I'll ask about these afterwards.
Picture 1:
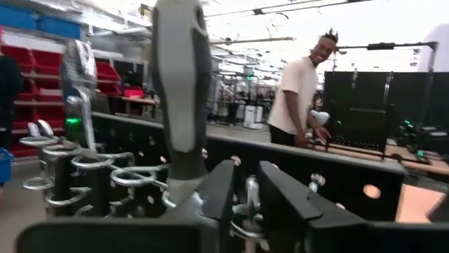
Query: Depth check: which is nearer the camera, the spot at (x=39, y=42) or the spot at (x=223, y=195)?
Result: spot at (x=223, y=195)
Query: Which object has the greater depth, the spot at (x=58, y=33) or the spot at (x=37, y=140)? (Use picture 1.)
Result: spot at (x=58, y=33)
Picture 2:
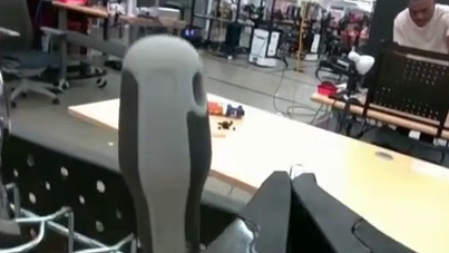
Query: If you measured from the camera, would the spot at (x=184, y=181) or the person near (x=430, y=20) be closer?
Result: spot at (x=184, y=181)
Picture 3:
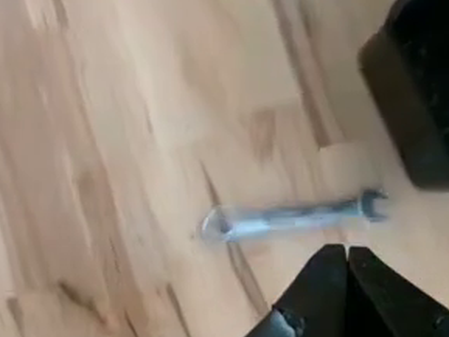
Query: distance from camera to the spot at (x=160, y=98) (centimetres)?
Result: 28
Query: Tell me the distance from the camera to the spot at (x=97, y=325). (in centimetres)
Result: 26
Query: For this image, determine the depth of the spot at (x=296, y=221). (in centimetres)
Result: 28
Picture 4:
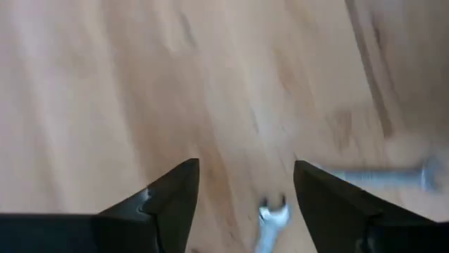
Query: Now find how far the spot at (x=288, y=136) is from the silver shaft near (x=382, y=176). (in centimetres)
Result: 7
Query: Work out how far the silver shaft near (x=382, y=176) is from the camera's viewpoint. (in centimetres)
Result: 16
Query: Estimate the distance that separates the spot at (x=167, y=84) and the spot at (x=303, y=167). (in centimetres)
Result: 10
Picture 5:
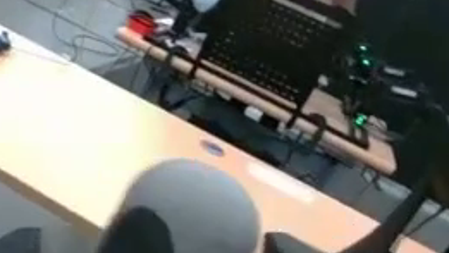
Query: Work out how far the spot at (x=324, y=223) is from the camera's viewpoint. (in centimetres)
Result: 139
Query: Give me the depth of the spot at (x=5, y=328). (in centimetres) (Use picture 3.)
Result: 25
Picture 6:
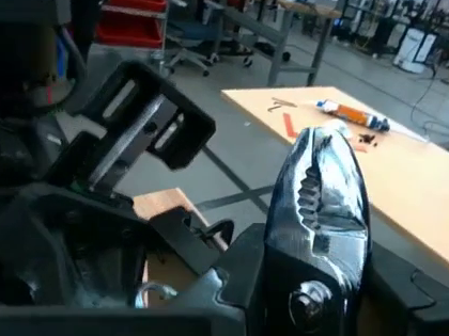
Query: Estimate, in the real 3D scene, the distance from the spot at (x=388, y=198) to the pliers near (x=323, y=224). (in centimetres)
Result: 98
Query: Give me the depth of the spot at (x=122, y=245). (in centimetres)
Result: 16
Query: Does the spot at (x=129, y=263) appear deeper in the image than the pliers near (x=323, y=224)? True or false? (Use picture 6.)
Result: True.
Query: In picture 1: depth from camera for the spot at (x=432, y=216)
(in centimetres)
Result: 88
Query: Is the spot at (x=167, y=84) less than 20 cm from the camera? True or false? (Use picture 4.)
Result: True.
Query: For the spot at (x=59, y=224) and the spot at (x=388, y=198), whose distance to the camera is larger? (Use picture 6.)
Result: spot at (x=388, y=198)
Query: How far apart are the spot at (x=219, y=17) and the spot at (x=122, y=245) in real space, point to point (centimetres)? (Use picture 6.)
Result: 383
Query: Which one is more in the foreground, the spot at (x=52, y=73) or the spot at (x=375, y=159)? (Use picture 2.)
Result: spot at (x=375, y=159)
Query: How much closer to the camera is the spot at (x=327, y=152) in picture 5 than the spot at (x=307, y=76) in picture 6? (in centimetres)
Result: 125
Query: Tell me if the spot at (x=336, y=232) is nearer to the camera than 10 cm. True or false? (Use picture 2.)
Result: True.
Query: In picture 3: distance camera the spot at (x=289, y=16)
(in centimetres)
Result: 31
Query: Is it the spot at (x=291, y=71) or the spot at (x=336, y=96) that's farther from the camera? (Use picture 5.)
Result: spot at (x=336, y=96)
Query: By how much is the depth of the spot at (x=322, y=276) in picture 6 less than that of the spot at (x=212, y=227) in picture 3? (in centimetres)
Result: 20
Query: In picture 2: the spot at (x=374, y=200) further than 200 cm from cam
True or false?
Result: False.
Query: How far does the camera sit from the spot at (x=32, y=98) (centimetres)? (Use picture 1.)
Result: 272
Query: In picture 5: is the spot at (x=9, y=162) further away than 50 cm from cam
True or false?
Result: True.
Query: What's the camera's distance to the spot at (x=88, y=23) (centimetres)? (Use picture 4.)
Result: 15
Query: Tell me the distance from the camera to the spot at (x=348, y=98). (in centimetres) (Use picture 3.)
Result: 31
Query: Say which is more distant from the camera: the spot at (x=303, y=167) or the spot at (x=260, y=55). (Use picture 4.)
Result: spot at (x=260, y=55)
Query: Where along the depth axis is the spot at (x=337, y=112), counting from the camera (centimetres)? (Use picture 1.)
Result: 206
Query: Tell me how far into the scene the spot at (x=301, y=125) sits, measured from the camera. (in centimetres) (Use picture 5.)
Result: 224
